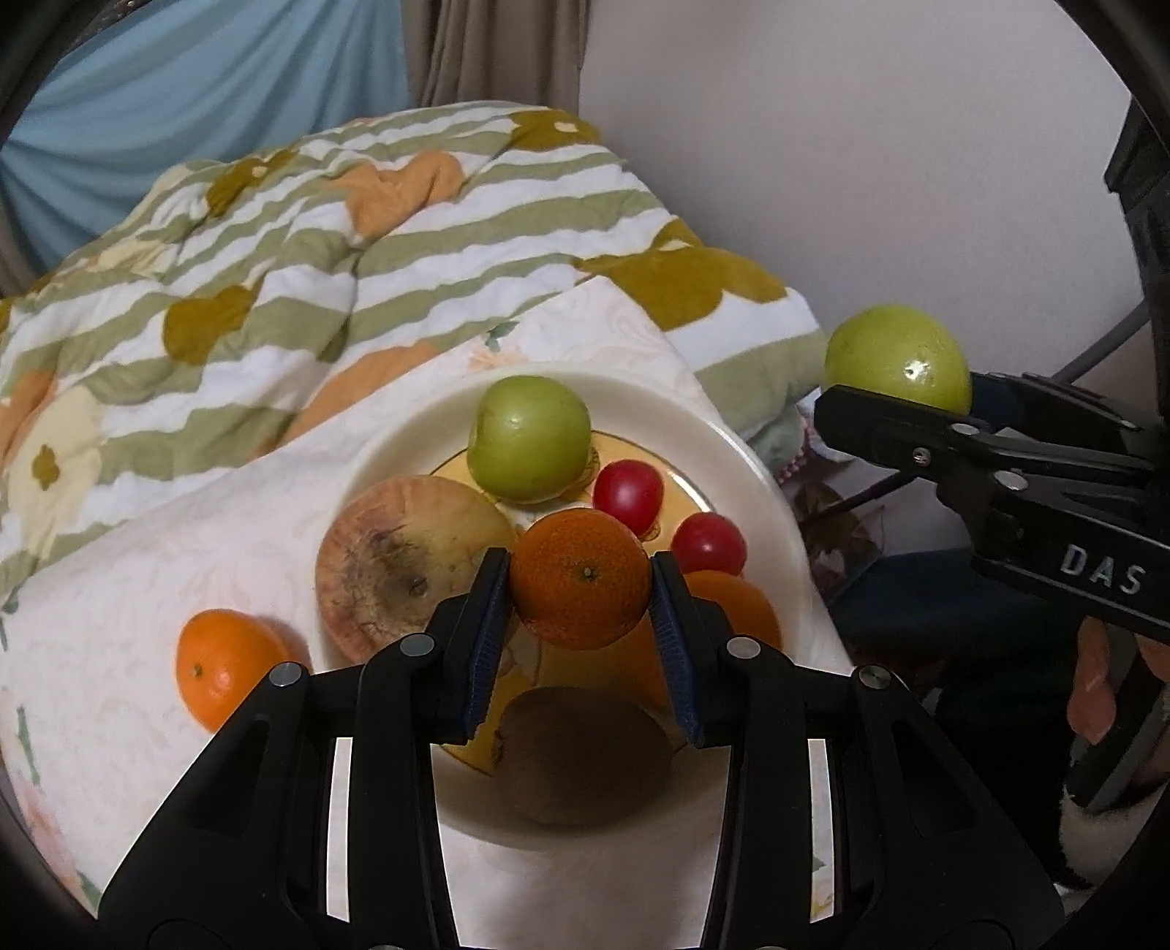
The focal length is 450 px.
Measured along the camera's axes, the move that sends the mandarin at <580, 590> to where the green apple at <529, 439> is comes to 1.9 cm left, 3.5 cm up and 6.6 cm forward.
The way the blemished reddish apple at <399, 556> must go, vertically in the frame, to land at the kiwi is down.
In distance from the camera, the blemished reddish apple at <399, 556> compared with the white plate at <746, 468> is closer.
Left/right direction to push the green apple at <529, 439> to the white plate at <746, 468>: right.
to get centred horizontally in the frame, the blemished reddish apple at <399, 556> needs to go right.
